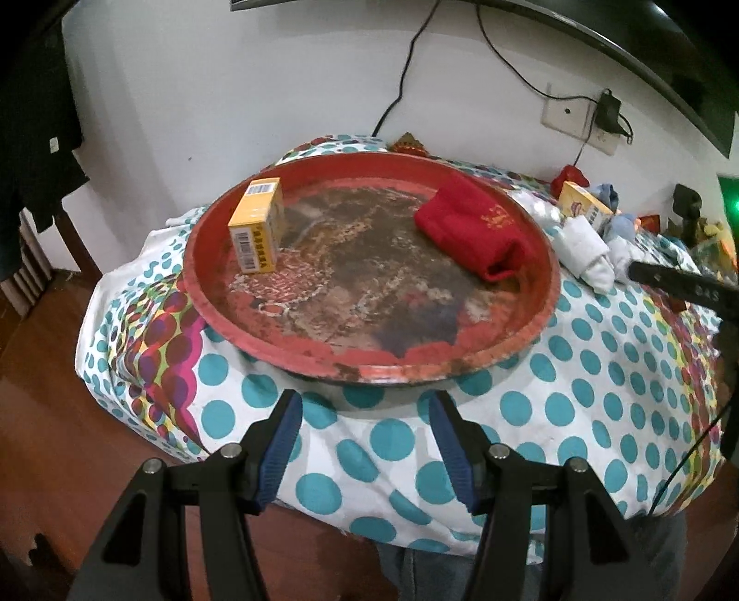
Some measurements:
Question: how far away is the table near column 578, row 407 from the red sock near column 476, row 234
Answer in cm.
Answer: ~15.5cm

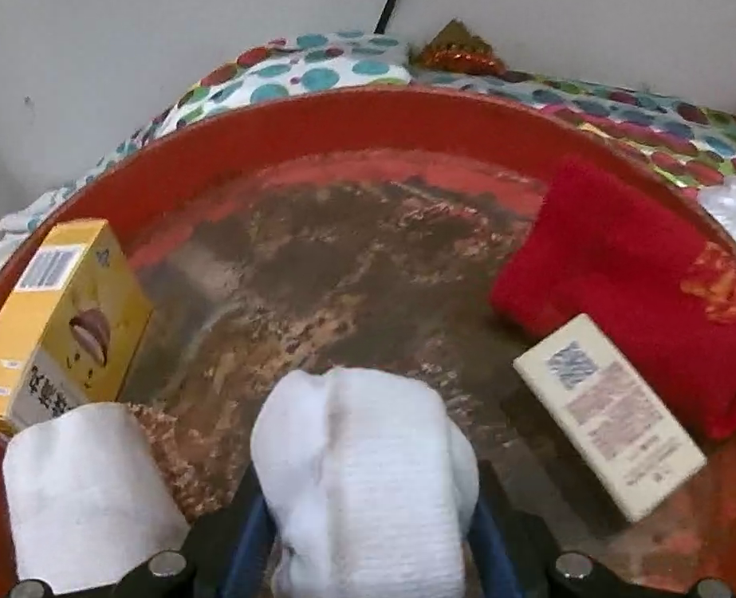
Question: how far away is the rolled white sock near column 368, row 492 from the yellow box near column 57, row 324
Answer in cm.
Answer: ~11.8cm

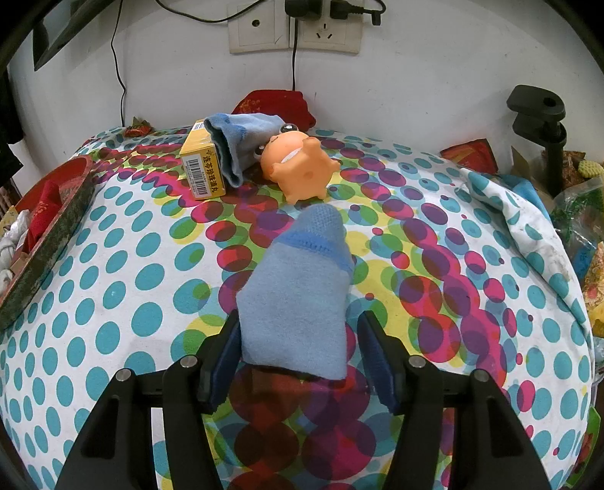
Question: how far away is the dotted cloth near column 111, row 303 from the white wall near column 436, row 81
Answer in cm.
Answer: ~39.4cm

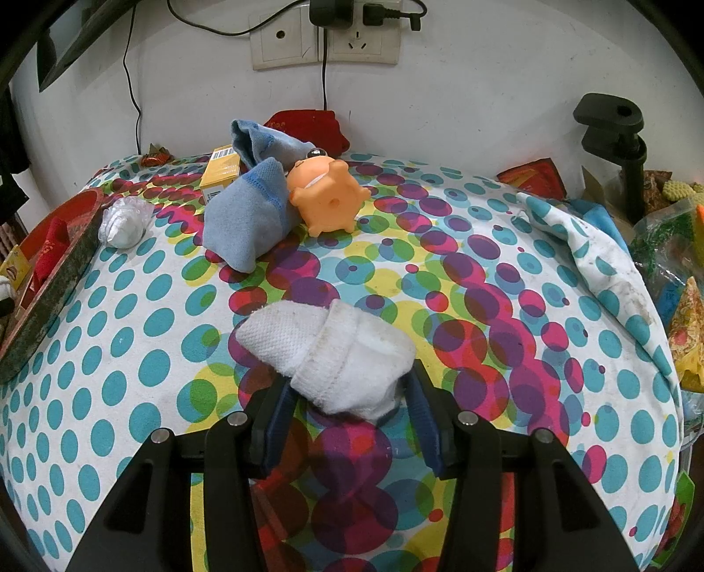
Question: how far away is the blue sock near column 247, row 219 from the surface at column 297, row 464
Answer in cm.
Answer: ~13.0cm

